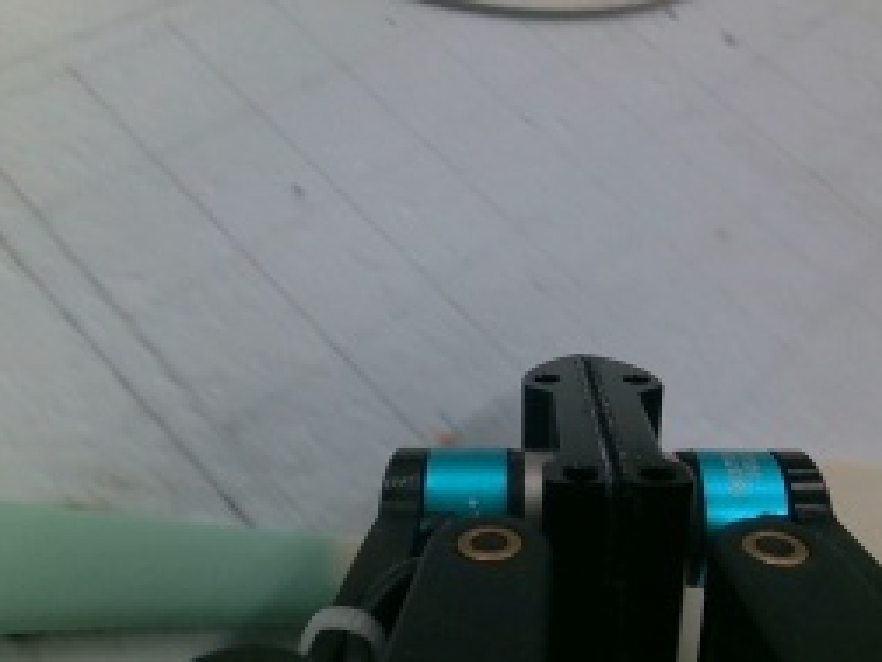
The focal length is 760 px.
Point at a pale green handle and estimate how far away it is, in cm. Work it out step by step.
Position in the image: (33, 551)
Opposite edges: (57, 509), (57, 632)
Size in pixels = 632 - 509 = 123 px
True size: about 1.4 cm
Depth = focal length * true size / size in pixels = 760 * 1.4 / 123 = 8.7 cm
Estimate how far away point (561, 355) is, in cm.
12.2
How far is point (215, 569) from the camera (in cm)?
8.1
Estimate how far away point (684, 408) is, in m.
0.122
